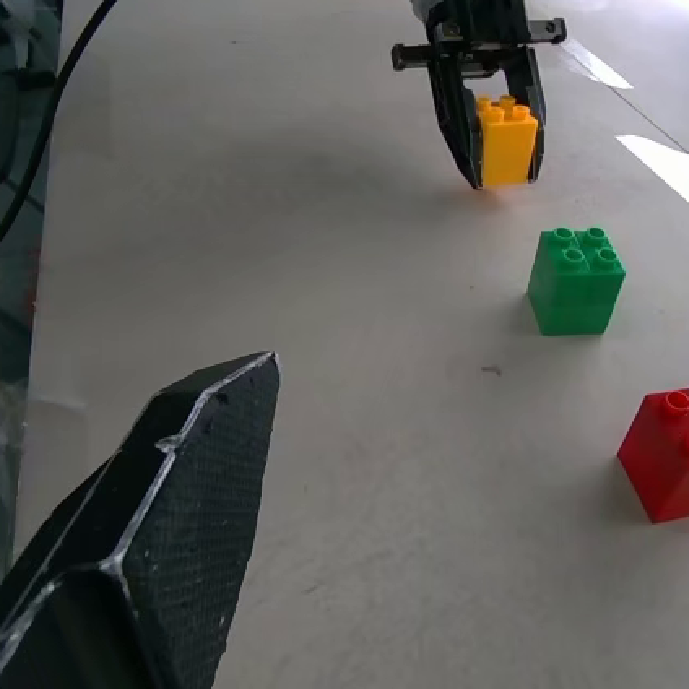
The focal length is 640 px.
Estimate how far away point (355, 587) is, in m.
0.200
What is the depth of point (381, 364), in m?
0.269
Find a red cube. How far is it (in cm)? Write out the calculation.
Pixel: (662, 454)
Edges: (650, 394), (676, 518)
Span in the image = sqrt((676 - 650)^2 + (518 - 394)^2) = 127 px
True span ≈ 4.4 cm
Depth = focal length * true span / span in the image = 640 * 4.4 / 127 = 22.2 cm
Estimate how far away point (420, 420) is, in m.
0.250
